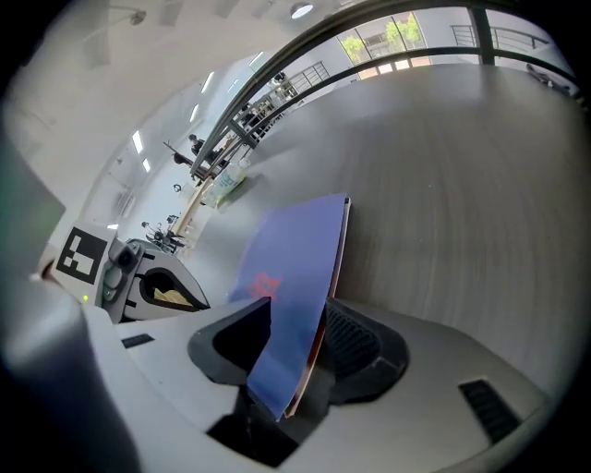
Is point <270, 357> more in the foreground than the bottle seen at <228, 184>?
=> yes
